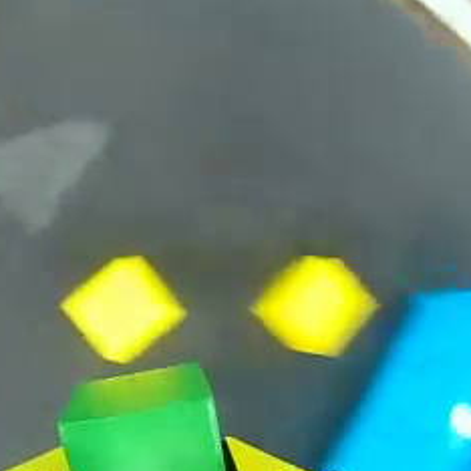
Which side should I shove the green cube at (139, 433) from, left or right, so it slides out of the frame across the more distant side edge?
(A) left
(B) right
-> (A)
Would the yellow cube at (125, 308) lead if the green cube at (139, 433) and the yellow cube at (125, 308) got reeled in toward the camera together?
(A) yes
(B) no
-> (B)
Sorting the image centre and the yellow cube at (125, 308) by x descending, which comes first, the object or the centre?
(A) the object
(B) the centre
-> (B)
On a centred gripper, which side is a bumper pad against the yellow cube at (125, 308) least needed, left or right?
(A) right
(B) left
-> (A)
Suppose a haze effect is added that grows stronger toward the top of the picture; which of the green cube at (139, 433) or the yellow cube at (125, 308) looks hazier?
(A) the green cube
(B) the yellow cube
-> (B)
